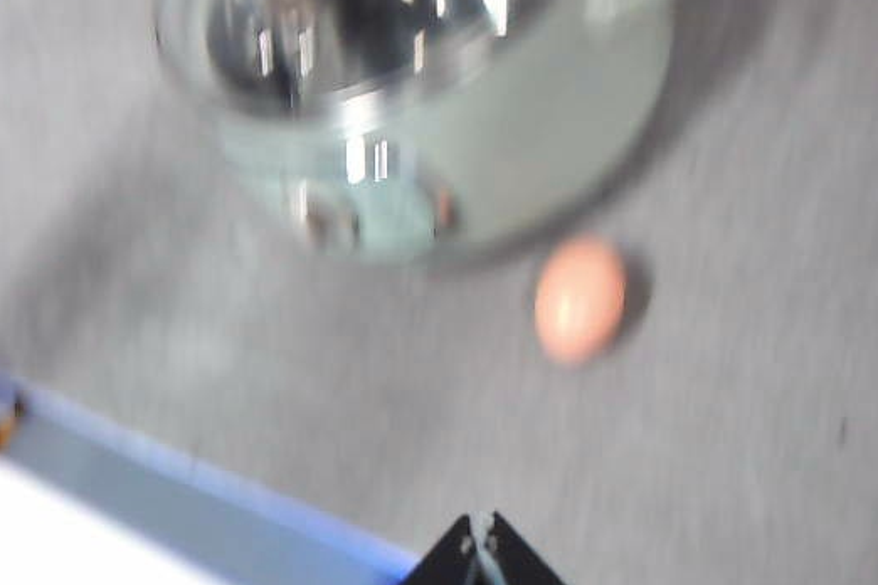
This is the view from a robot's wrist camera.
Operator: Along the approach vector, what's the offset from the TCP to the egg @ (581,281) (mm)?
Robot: 237 millimetres
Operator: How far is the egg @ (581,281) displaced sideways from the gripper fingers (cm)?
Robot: right: 4.8 centimetres
